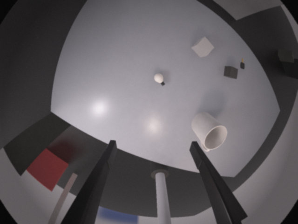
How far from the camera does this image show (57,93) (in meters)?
0.328

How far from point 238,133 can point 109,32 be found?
27.86 inches

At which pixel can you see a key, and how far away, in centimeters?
(242,64), 28.8 centimeters

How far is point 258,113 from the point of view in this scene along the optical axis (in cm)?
37.2

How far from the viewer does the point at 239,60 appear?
0.941ft

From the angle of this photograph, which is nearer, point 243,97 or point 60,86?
point 60,86

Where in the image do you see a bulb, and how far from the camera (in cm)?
[159, 78], 29.8 cm

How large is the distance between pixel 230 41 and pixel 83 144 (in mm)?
1887

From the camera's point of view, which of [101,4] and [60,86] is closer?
[101,4]

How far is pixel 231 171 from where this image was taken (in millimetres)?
539

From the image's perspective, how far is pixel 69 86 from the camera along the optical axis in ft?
1.052

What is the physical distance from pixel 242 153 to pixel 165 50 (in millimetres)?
741

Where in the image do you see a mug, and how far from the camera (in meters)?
(205, 127), 0.293 meters

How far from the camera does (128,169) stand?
1.554 m

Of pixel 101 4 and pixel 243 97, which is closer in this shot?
pixel 101 4

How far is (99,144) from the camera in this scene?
4.495 feet

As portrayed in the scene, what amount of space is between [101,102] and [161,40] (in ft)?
0.935

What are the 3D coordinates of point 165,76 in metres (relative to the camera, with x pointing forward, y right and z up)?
(0.320, 0.052, 0.111)

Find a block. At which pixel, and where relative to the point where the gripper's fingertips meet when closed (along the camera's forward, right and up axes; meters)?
[202,47], offset (0.112, 0.149, 0.232)

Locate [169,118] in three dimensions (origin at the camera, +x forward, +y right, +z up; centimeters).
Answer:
(37.2, 7.1, -2.4)

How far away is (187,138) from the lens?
40.4 centimetres
